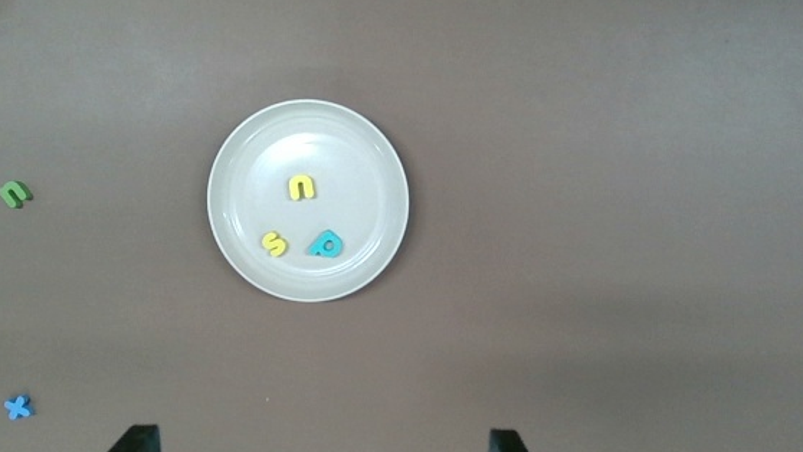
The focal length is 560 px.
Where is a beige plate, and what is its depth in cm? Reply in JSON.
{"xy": [348, 164], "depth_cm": 55.7}
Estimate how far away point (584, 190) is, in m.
0.555
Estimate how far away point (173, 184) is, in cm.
57.5
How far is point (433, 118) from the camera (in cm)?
55.2
